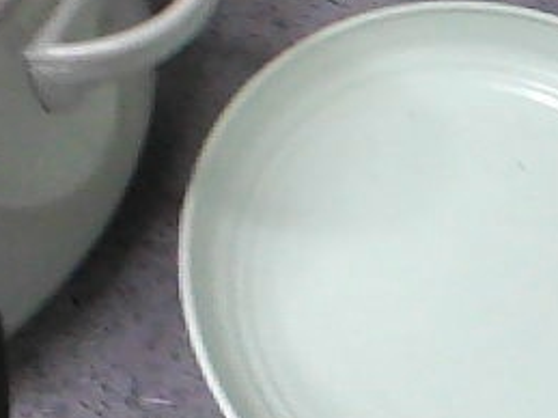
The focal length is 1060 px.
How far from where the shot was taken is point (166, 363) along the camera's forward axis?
0.346m

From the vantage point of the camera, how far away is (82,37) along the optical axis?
26.6 centimetres

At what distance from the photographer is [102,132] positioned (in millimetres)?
307

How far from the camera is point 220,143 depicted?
355 mm

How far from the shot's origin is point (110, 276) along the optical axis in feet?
1.184

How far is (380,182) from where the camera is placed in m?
0.368

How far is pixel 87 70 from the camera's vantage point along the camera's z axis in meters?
0.255

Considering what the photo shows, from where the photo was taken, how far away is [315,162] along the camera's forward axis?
0.369 metres

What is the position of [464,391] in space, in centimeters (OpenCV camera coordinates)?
(5.7, 5.6, 33.1)

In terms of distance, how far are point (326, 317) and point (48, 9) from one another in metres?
0.139

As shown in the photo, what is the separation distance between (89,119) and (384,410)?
0.408 feet

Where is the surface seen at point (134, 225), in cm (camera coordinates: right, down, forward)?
(-4.9, 0.5, 37.0)

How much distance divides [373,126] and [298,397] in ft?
0.338

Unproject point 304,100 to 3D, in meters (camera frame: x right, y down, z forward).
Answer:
(0.009, -0.038, 0.373)

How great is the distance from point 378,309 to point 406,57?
0.096 metres

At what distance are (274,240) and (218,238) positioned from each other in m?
0.021

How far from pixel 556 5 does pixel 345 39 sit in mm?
100

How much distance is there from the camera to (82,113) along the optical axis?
0.289 meters

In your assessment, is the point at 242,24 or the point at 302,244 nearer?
the point at 302,244
